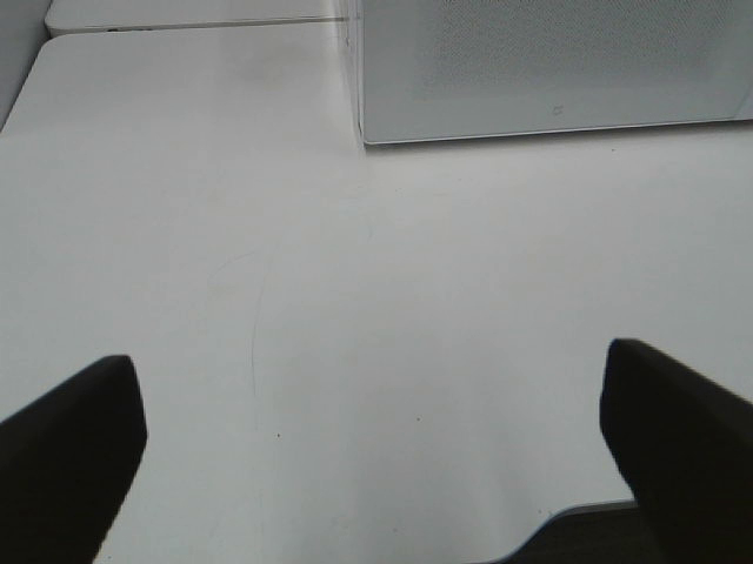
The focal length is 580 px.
If I wanted my jaws lined up with the microwave at (445, 69), how far would I slide sideways? A rough figure will do. right by 63 millimeters
With 900 millimeters more along my pointing direction, would I still be short of the microwave at (445, 69)? (Y/N) N
gripper cam: up or down to line up with the microwave at (445, 69)? up
